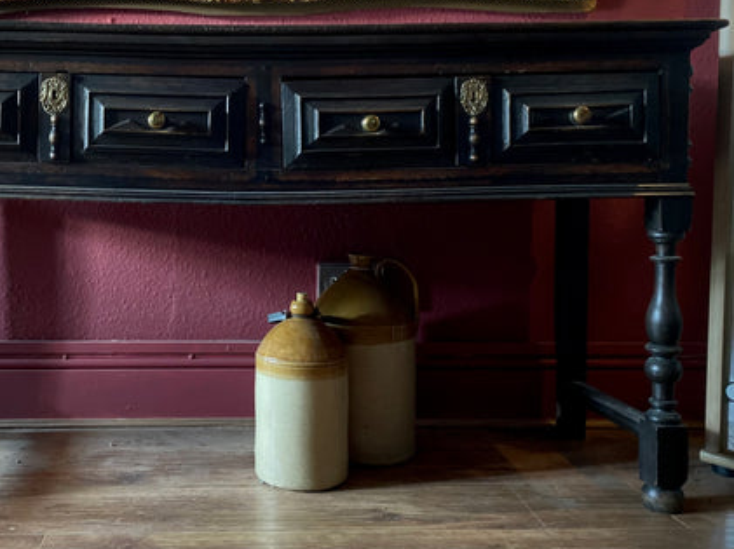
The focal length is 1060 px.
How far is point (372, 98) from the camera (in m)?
1.75
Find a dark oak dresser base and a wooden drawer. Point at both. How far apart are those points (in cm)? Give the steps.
Dark oak dresser base: pixel (260, 157), depth ≈ 175.9 cm
Wooden drawer: pixel (161, 121), depth ≈ 173.3 cm
Offset in the image plane ≈ 17.3 cm
Depth offset = 175.9 - 173.3 = 2.6 cm
Distance = √(offset in the image plane² + depth offset²) = √(17.3² + 2.6²) = 17.5 cm
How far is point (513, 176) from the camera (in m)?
1.76
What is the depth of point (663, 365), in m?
1.76
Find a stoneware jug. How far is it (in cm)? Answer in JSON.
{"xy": [377, 354], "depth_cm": 193.6}
